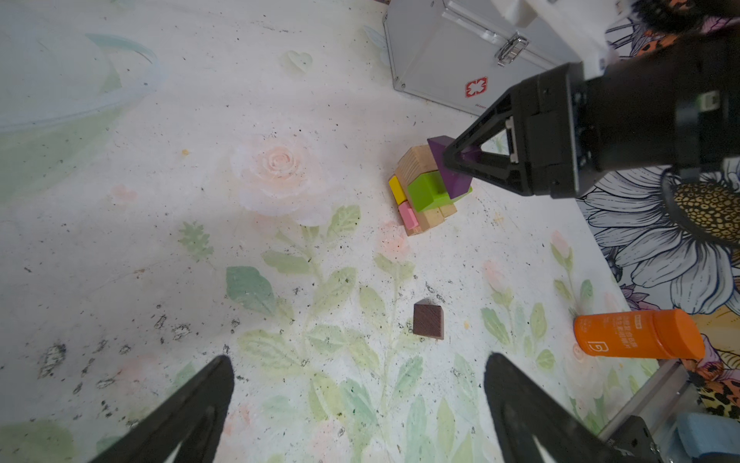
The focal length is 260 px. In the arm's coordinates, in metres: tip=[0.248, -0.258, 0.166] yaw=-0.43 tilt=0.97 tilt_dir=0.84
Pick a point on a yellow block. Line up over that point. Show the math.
Yellow block: pixel (394, 182)
Where the gripper would land: (286, 363)
Error right in the image ≈ 0.100 m
Error up in the image ≈ 0.179 m
Image right, in the arm's axes = (cos(yaw), sin(yaw)) = (cos(-0.43), sin(-0.43)) = (0.909, -0.417)
Image up, in the arm's axes = (-sin(yaw), cos(yaw)) = (0.417, 0.909)
Move = error right × image right + error up × image up = 0.100 × (0.909, -0.417) + 0.179 × (0.417, 0.909) = (0.166, 0.121) m
New position = tip + move = (0.248, -0.258) + (0.166, 0.121) = (0.414, -0.137) m
Length of the move = √(0.166² + 0.121²) = 0.205 m
Lined up before moving (within 0.02 m)? 0.205 ≥ 0.02, so no
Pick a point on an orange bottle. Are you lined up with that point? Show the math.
Orange bottle: pixel (641, 333)
Where the gripper would land: (286, 363)
Error right in the image ≈ 0.407 m
Error up in the image ≈ 0.026 m
Image right, in the arm's axes = (cos(yaw), sin(yaw)) = (cos(-0.43), sin(-0.43)) = (0.909, -0.417)
Image up, in the arm's axes = (-sin(yaw), cos(yaw)) = (0.417, 0.909)
Move = error right × image right + error up × image up = 0.407 × (0.909, -0.417) + 0.026 × (0.417, 0.909) = (0.381, -0.146) m
New position = tip + move = (0.248, -0.258) + (0.381, -0.146) = (0.629, -0.404) m
Length of the move = √(0.381² + (-0.146)²) = 0.408 m
Lined up (within 0.02 m)? 0.408 ≥ 0.02, so no
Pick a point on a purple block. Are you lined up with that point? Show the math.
Purple block: pixel (456, 180)
Where the gripper would land: (286, 363)
Error right in the image ≈ 0.120 m
Error up in the image ≈ 0.142 m
Image right, in the arm's axes = (cos(yaw), sin(yaw)) = (cos(-0.43), sin(-0.43)) = (0.909, -0.417)
Image up, in the arm's axes = (-sin(yaw), cos(yaw)) = (0.417, 0.909)
Move = error right × image right + error up × image up = 0.120 × (0.909, -0.417) + 0.142 × (0.417, 0.909) = (0.168, 0.079) m
New position = tip + move = (0.248, -0.258) + (0.168, 0.079) = (0.416, -0.179) m
Length of the move = √(0.168² + 0.079²) = 0.186 m
Lined up (within 0.02 m)? 0.186 ≥ 0.02, so no
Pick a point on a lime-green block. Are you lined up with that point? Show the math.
Lime-green block: pixel (428, 191)
Where the gripper would land: (286, 363)
Error right in the image ≈ 0.109 m
Error up in the image ≈ 0.144 m
Image right, in the arm's axes = (cos(yaw), sin(yaw)) = (cos(-0.43), sin(-0.43)) = (0.909, -0.417)
Image up, in the arm's axes = (-sin(yaw), cos(yaw)) = (0.417, 0.909)
Move = error right × image right + error up × image up = 0.109 × (0.909, -0.417) + 0.144 × (0.417, 0.909) = (0.159, 0.085) m
New position = tip + move = (0.248, -0.258) + (0.159, 0.085) = (0.407, -0.173) m
Length of the move = √(0.159² + 0.085²) = 0.180 m
Lined up (within 0.02 m)? 0.180 ≥ 0.02, so no
